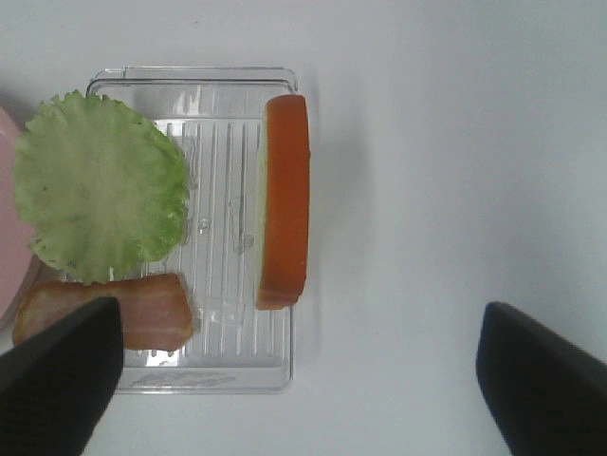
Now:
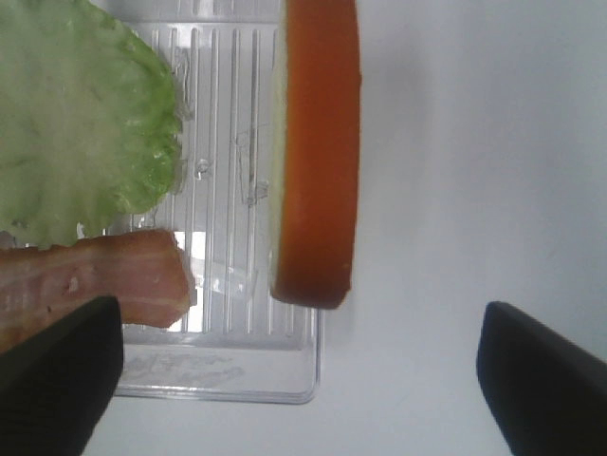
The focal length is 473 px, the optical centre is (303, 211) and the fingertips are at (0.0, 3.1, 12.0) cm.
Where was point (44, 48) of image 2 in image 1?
[94, 138]
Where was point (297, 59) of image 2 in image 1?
[272, 140]
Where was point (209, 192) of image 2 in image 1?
[208, 243]
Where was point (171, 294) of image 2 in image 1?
[177, 324]
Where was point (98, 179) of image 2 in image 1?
[125, 233]
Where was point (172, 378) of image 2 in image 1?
[179, 383]
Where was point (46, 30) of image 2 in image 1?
[97, 126]
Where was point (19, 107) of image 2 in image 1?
[76, 180]
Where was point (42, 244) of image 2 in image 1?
[86, 281]
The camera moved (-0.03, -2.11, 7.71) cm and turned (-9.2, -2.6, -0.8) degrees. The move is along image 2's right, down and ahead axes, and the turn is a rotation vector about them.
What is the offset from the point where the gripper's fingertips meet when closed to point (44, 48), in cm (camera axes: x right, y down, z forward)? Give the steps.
Match in image 1: (94, 138)
Lens distortion: small
With the camera's turn undone = (94, 138) rotated by (9.2, 2.6, 0.8) degrees = (113, 57)
Shift in x = 113 - 44 = 69 px
Pixels from centre = 113 - 303 = -190 px
Depth = (focal length * move right - pixels from centre * move ahead) / shift = (473 * (-0.03) - (-190) * 7.71) / 69 = (-14.19 - (-1464.9)) / 69 = 1450.71 / 69 = 21.0 cm
Right of the camera ≈ -11.4 cm
Down from the camera ≈ -7.1 cm
From the fingertips = (right, down, depth) - fingertips = (-11.4, -7.1, 21.0) - (0.0, 3.1, 12.0) = (-11.4, -10.2, 9.0) cm
If I closed now, would that point be between the fingertips? no
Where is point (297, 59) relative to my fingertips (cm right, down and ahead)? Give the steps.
Match in image 1: (272, 140)
Lens distortion: small
With the camera's turn undone = (272, 140) rotated by (9.2, 2.6, 0.8) degrees = (294, 60)
Shift in x = 294 - 297 = -3 px, too small to triangulate
Depth by eye ≈ 11.0 cm
Right of the camera = (x - centre x) * depth / focal length = (297 - 303) * 11.0 / 473 = -0.1 cm
Down from the camera = (y - centre y) * depth / focal length = (59 - 211) * 11.0 / 473 = -3.5 cm
From the fingertips = (right, down, depth) - fingertips = (-0.1, -3.5, 11.0) - (0.0, 3.1, 12.0) = (-0.1, -6.6, -1.0) cm
If I closed now, would that point be between the fingertips? no
